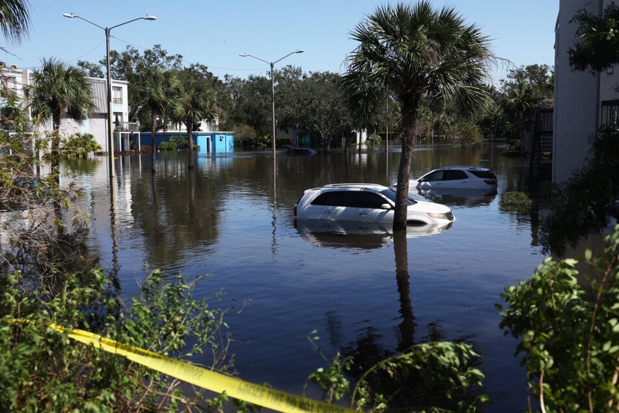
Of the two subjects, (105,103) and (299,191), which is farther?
(105,103)

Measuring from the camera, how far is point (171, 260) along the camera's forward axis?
16.5 meters

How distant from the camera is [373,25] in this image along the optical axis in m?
18.6

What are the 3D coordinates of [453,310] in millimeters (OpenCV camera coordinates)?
(2693, 1935, 12070)

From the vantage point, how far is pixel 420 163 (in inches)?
2264

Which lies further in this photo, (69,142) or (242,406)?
(69,142)

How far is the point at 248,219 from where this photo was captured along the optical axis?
24.1m

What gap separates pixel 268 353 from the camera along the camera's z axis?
32.6 feet

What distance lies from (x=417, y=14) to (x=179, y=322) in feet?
46.9

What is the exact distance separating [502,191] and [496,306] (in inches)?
1141

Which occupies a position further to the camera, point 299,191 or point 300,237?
point 299,191

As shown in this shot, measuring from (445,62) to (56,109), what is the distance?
2255 cm

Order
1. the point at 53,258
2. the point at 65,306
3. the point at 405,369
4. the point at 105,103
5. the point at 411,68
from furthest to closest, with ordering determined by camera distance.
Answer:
the point at 105,103, the point at 411,68, the point at 53,258, the point at 65,306, the point at 405,369

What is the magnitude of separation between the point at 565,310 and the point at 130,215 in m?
22.5

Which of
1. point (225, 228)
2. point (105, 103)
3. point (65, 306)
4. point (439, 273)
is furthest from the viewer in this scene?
point (105, 103)

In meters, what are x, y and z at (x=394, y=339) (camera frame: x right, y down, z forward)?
(1.39, 2.17, 10.56)

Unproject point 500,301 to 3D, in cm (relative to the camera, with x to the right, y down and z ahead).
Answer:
(374, 185, 1265)

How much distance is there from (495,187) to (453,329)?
877 inches

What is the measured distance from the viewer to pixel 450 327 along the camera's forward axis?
11039mm

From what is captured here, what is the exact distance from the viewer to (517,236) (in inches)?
773

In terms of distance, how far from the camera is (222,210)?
2673cm

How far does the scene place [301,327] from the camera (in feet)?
36.6

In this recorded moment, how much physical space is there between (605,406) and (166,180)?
38.5 meters
